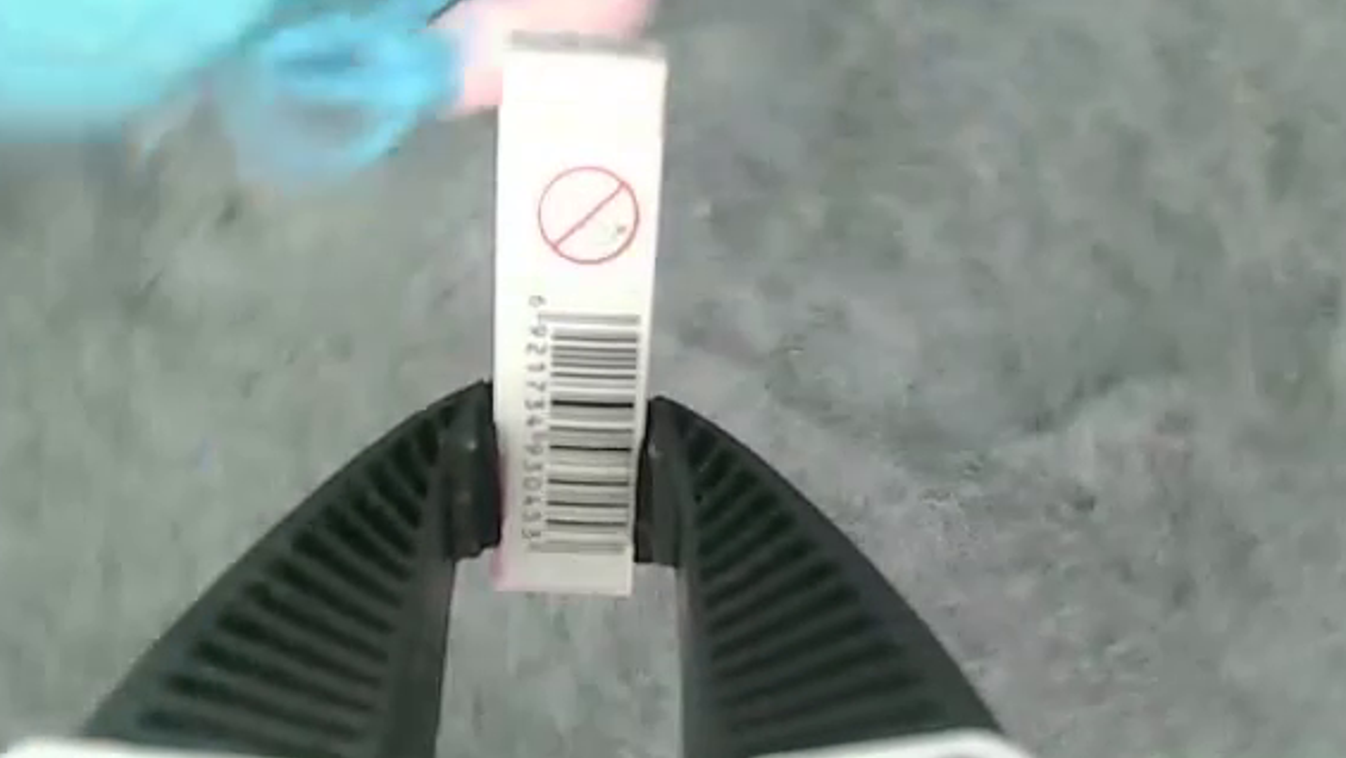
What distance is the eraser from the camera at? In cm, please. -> 11.9
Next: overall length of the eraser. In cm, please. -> 6.5
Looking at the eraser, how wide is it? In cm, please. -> 1.8
